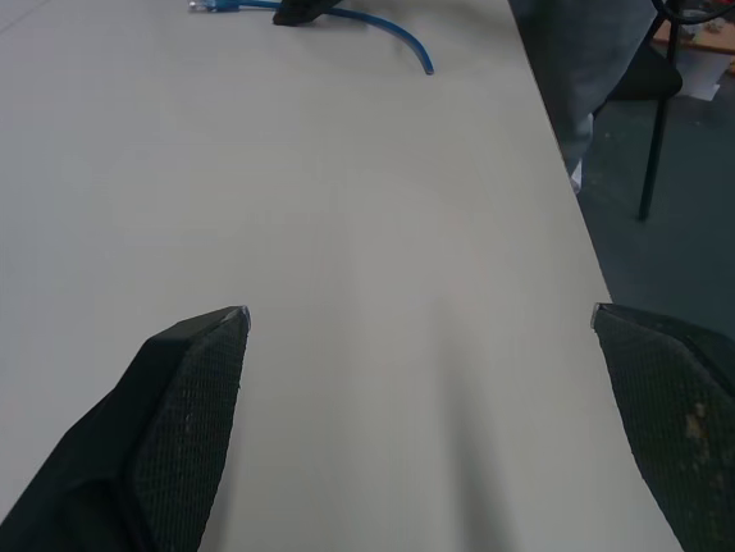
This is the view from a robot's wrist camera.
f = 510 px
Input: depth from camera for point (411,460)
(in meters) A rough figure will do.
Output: About 0.16 meters.
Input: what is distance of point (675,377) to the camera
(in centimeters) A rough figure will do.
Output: About 7 centimeters.
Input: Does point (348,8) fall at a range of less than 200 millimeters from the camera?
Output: No.
